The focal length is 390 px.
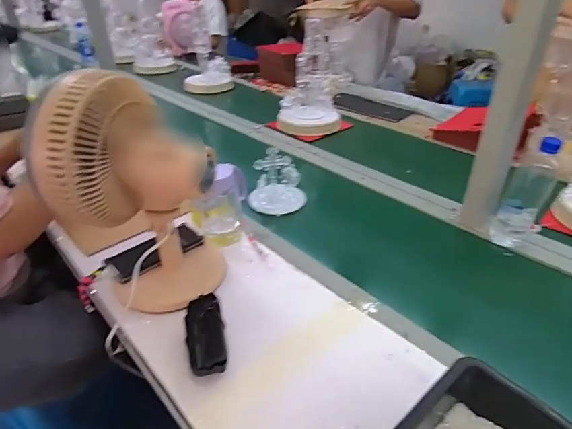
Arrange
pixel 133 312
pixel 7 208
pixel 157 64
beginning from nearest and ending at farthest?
pixel 133 312, pixel 7 208, pixel 157 64

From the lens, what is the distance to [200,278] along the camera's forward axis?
64.8 cm

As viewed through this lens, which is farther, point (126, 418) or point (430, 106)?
point (430, 106)

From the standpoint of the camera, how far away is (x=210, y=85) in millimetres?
1722

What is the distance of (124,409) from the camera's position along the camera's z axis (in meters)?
1.07

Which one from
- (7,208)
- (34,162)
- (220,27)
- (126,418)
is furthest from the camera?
(220,27)

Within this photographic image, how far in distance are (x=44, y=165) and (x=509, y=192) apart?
2.522 feet

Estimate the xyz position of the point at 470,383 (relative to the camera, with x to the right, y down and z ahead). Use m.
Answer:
(0.213, 0.195, 0.444)

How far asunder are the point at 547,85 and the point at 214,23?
202.4cm

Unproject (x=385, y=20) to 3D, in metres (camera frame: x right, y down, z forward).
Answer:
(0.419, -0.819, 1.629)

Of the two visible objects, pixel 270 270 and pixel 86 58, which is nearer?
pixel 270 270

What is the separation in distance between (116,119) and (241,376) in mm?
391

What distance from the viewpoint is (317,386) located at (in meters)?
0.50

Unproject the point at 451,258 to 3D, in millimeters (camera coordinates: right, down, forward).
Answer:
(365, 97, 853)

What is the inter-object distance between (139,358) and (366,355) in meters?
0.32

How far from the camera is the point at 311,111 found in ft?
4.38

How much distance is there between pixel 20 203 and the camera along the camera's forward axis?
688mm

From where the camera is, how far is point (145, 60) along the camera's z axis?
2.12m

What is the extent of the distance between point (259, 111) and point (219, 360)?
1.45m

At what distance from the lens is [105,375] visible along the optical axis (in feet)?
3.41

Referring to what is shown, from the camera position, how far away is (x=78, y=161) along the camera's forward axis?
0.49 m

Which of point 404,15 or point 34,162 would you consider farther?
point 404,15

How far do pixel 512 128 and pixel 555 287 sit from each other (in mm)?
334
